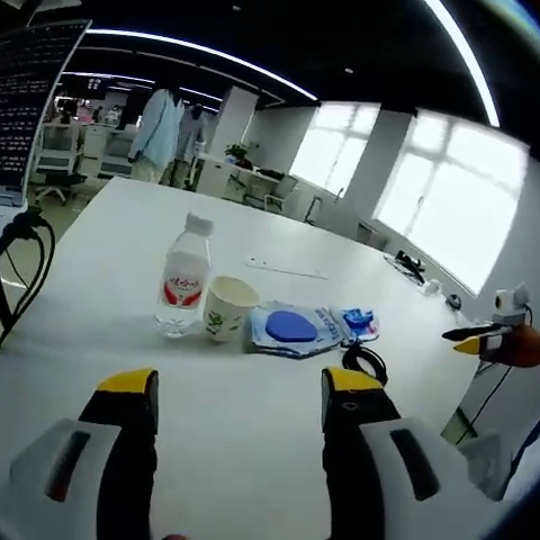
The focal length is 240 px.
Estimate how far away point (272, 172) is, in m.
3.590
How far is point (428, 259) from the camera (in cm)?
198.9
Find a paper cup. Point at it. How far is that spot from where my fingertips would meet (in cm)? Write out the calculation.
Where the fingertips would meet: at (235, 359), depth ~ 12.4 cm
Paper cup: at (231, 298), depth ~ 32.2 cm
Ahead = object depth - fingertip depth = 32.2 - 12.4 = 19.8 cm
Right of the fingertips ~ -0.9 cm
Down from the fingertips ~ -0.8 cm
Distance = sqrt(ahead**2 + right**2 + down**2) = sqrt(19.8**2 + (-0.9)**2 + (-0.8)**2) = 19.8 cm
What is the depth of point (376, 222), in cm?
269.5
